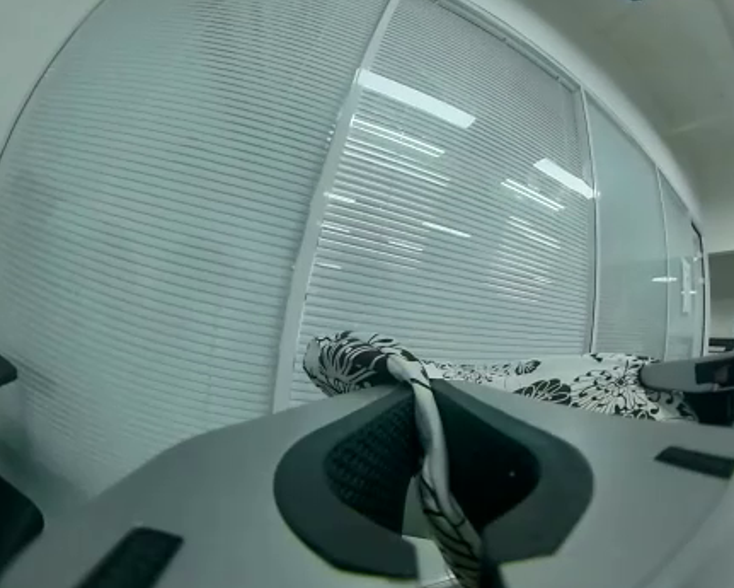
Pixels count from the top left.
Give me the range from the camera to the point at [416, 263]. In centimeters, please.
62.4
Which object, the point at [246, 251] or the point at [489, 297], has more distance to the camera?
point at [489, 297]
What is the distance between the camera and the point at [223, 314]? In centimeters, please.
52.6
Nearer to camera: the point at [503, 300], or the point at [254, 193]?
point at [254, 193]
